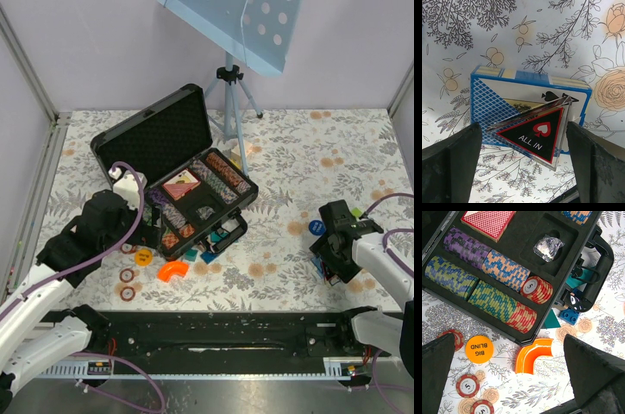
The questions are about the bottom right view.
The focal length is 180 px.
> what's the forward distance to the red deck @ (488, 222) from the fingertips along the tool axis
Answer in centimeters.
20.8 cm
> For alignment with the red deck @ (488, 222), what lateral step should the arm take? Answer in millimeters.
Left: 32 mm
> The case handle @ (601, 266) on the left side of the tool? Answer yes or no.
No
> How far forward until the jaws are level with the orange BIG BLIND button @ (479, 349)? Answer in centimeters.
7.5 cm
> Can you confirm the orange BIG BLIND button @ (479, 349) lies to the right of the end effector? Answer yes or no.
No
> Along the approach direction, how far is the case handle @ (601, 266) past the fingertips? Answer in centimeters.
18.7 cm
